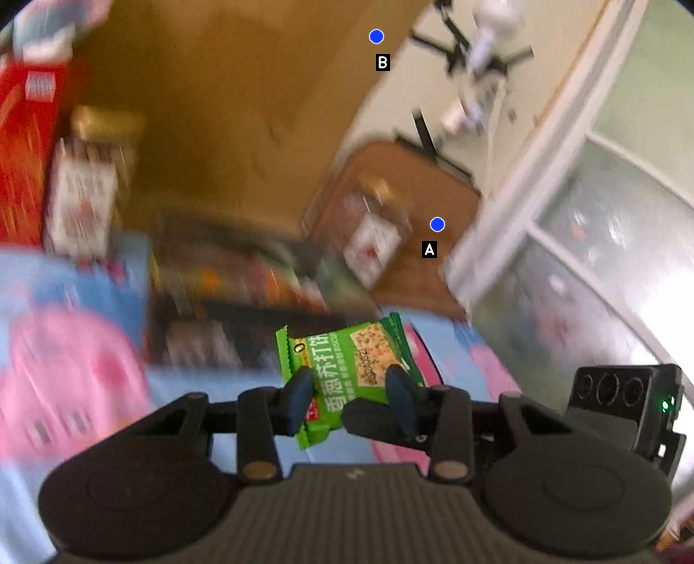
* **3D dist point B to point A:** 38.9 cm
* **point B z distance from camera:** 35.0 cm
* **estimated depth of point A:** 63.6 cm
